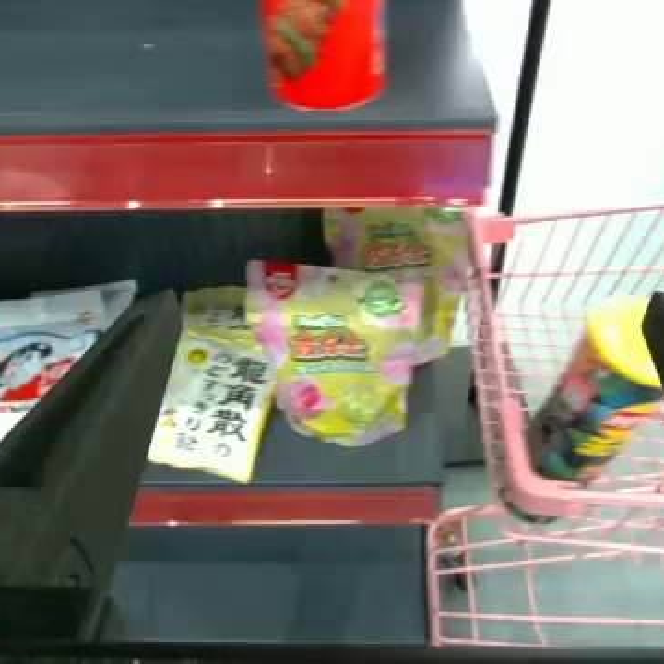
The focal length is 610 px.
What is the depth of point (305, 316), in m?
0.586
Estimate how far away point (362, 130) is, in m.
0.324
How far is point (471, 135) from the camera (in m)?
0.324
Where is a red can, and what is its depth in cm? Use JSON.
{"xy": [321, 34], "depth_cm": 30.0}
